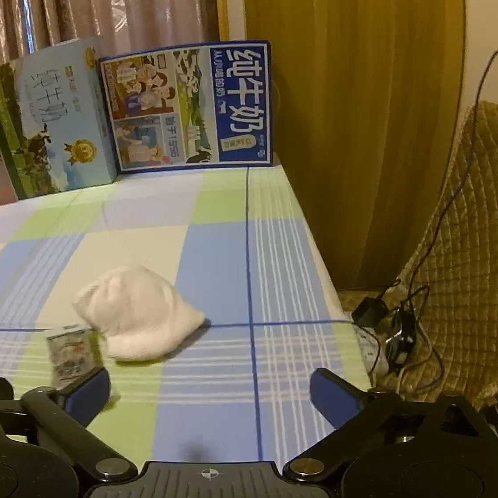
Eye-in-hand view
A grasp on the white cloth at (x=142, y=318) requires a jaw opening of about 7.4 cm.
